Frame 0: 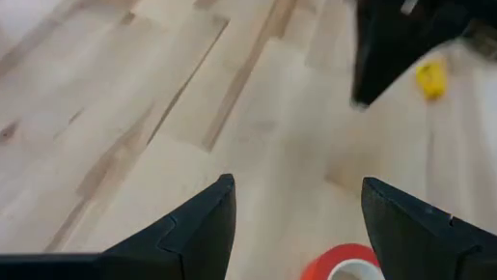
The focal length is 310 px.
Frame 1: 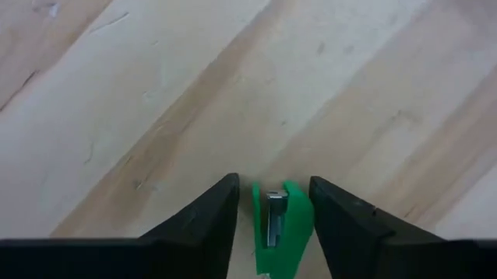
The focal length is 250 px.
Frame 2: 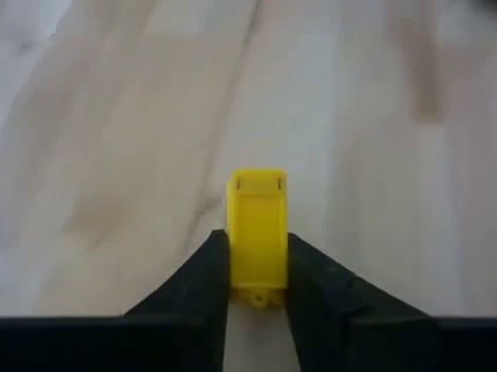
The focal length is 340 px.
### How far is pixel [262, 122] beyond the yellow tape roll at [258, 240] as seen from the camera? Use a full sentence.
From the viewpoint, pixel [262, 122] is farther than the yellow tape roll at [258, 240] by approximately 45 mm.

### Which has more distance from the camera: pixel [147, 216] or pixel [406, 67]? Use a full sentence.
Of pixel [406, 67] and pixel [147, 216], the one sitting further away is pixel [406, 67].

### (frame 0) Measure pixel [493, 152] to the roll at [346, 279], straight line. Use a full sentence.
In the real scene, pixel [493, 152] and the roll at [346, 279] are separated by 216 mm, point to point.

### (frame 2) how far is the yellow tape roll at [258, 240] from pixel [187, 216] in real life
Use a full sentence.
The Euclidean distance from pixel [187, 216] to the yellow tape roll at [258, 240] measures 36 mm.

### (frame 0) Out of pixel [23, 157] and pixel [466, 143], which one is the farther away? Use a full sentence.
In terms of distance to the camera, between pixel [23, 157] and pixel [466, 143] the larger belongs to pixel [466, 143].

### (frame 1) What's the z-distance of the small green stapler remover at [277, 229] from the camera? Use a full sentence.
From the lens, the small green stapler remover at [277, 229] is about 93 mm away.

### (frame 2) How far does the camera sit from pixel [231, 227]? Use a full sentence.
Along the camera's viewing axis, pixel [231, 227] is 98 mm out.

